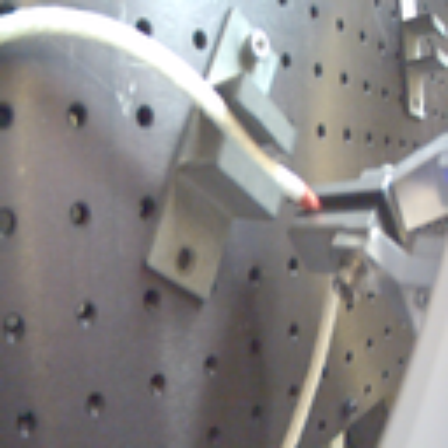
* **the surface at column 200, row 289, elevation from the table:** 0.0 centimeters
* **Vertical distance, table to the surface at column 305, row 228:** 3.6 centimeters
